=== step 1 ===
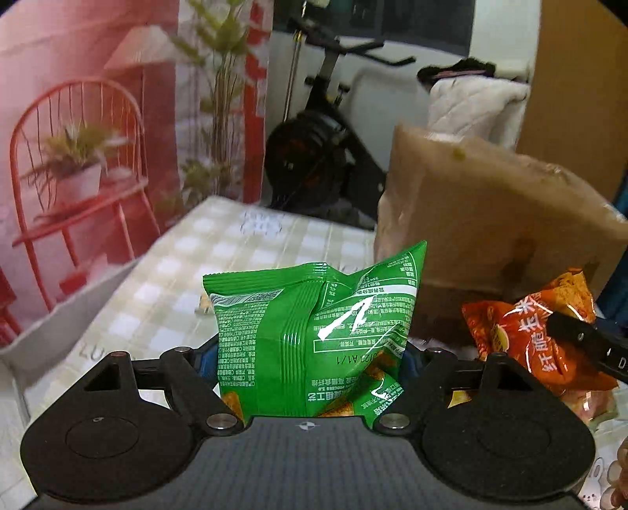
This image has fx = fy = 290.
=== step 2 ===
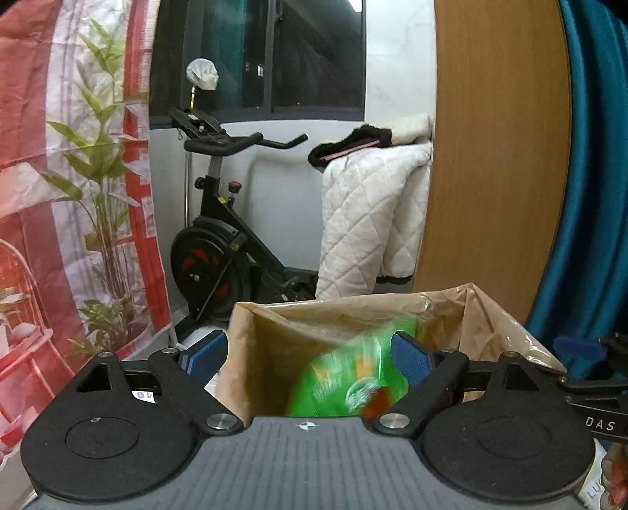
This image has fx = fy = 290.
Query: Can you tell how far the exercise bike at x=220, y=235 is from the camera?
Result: 44.8 inches
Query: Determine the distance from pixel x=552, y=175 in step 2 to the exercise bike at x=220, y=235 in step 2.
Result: 44.0 inches
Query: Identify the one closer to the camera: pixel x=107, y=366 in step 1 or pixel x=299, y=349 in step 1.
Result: Pixel x=107, y=366 in step 1
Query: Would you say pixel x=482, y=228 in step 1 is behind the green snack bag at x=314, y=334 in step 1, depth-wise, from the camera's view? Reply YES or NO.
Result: YES
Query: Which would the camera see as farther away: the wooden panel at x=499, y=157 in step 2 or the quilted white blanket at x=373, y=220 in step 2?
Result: The quilted white blanket
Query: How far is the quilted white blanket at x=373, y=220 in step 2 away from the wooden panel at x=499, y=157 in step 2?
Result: 14.0 inches
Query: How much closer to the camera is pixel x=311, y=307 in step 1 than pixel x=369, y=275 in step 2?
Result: 26.6 inches
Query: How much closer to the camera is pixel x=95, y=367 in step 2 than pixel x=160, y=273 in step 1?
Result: 11.9 inches
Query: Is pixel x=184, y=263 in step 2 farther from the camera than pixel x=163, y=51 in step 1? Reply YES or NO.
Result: YES
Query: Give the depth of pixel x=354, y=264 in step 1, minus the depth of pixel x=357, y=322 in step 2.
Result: 4.3 inches
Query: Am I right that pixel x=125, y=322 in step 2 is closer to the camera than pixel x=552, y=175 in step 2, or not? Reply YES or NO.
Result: NO
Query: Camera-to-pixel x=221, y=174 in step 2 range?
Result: 54.4 inches
